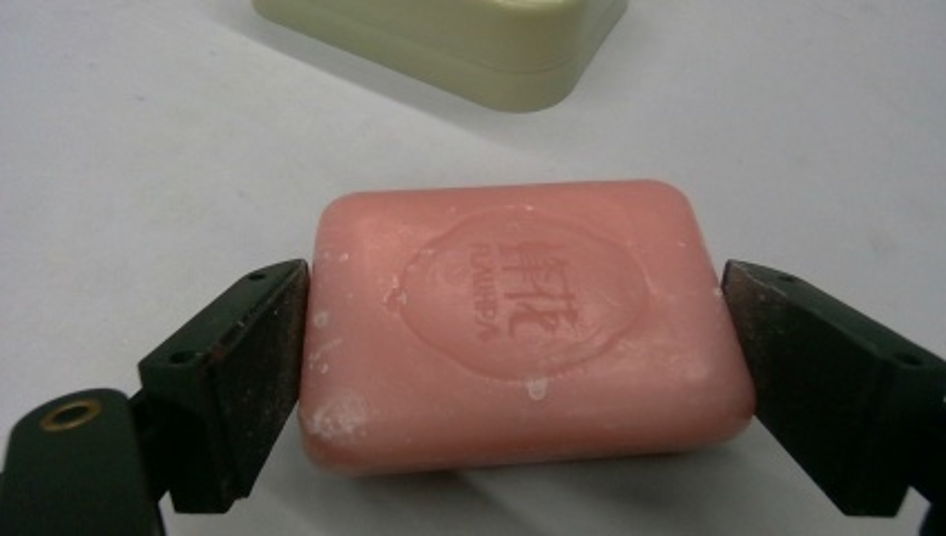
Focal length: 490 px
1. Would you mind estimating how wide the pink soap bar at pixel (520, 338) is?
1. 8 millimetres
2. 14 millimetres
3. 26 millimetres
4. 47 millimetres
4.
